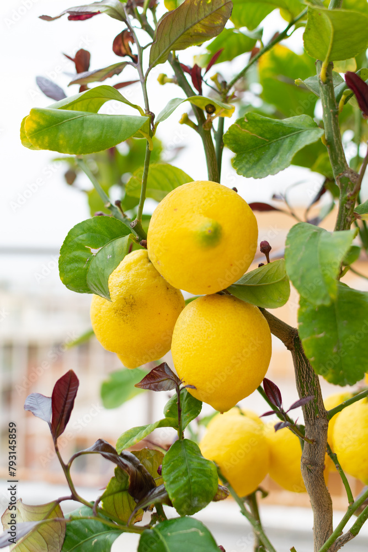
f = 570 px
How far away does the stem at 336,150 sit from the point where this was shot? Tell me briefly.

That's 365 mm.

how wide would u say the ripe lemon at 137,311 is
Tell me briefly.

Probably around 62 mm.

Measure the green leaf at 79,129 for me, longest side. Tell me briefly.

It measures roughly 72 mm.

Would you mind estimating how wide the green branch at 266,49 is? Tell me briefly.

It measures about 5 mm.

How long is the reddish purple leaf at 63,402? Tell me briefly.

close to 52 mm

